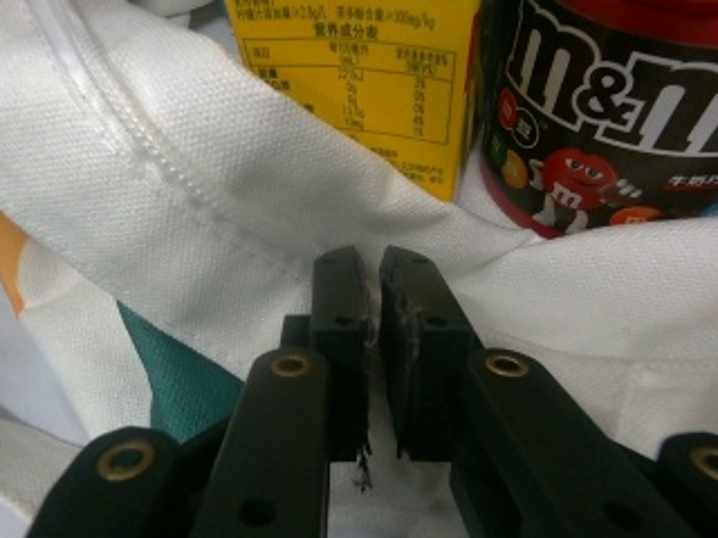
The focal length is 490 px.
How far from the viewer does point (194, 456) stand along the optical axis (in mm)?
59

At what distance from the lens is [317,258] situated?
0.094m

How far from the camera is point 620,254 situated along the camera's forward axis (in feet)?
0.344

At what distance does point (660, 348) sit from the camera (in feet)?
0.297

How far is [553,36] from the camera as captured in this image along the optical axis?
9.3 centimetres

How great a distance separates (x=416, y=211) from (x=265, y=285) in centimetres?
3.5

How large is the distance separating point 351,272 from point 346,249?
12 mm

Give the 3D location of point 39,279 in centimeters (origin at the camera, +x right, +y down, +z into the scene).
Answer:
(-8.5, 0.3, 12.3)

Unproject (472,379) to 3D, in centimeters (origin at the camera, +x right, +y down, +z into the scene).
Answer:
(1.4, 1.4, 6.4)

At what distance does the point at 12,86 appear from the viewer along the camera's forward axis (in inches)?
2.98

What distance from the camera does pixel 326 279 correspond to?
3.21 inches

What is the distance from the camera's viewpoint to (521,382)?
2.46 inches

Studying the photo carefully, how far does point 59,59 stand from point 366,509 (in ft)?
0.308

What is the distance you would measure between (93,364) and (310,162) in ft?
0.236

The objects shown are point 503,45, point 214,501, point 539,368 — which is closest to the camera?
point 214,501

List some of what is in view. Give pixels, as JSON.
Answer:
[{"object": "carton", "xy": [351, 77]}]

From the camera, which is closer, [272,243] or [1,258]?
[272,243]

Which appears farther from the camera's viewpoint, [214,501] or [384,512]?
[384,512]
